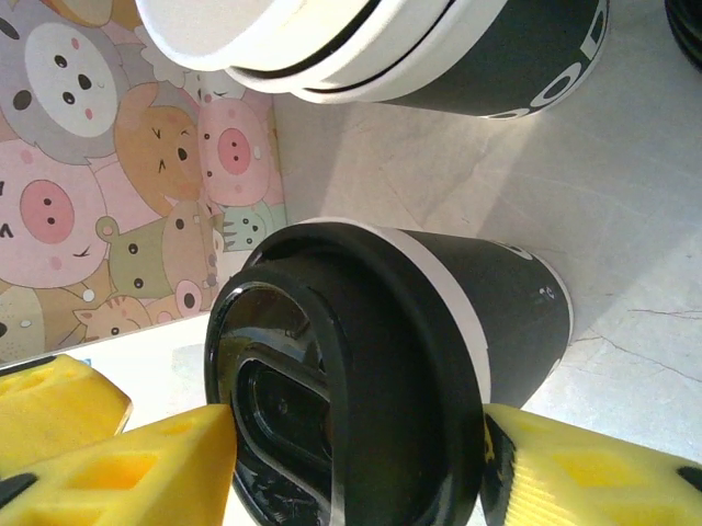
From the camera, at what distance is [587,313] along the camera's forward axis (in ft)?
0.57

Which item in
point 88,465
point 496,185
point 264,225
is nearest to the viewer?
point 88,465

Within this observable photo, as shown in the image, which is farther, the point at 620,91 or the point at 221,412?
the point at 620,91

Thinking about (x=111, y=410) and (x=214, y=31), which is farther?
(x=111, y=410)

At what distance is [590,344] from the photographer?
0.17 metres

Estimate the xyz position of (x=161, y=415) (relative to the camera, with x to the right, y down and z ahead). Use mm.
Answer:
(-211, 174, 491)

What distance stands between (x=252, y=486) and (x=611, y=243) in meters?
0.15

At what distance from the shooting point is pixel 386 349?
0.09 m

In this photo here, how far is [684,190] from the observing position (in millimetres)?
149

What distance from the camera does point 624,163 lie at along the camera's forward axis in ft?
0.53

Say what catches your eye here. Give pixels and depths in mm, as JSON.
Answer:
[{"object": "lid", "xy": [362, 374], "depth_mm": 85}]

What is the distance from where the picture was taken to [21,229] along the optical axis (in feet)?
0.59

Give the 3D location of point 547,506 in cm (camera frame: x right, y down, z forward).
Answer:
(2.8, 3.4, 6.0)

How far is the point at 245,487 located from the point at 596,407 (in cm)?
14.2

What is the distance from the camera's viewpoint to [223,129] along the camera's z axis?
0.876ft

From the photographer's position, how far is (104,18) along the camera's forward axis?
0.22 metres

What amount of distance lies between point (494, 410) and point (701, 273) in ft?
0.38

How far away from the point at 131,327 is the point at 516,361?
0.18m
